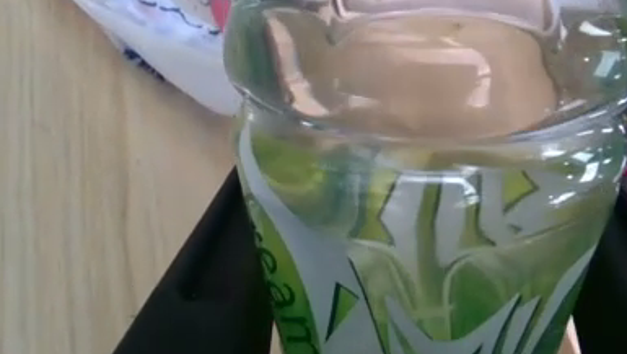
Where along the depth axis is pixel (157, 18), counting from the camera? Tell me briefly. Somewhere near 0.282 meters.
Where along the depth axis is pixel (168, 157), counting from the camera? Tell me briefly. Somewhere near 0.304 meters.
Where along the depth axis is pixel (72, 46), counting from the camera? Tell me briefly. Somewhere near 0.270 meters.
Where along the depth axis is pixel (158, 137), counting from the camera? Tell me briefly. Somewhere near 0.303 meters.
